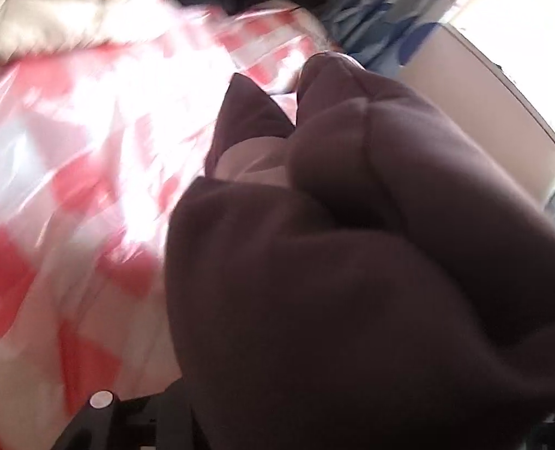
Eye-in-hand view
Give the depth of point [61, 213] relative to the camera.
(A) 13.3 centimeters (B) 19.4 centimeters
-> B
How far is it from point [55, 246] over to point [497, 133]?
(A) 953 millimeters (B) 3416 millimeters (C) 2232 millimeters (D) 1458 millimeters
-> D
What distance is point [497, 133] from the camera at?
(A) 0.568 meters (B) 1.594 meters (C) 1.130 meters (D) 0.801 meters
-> C
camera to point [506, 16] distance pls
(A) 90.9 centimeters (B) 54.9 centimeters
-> A
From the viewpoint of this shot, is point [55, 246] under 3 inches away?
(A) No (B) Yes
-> A
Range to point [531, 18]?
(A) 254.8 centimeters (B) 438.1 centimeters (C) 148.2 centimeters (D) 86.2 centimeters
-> D
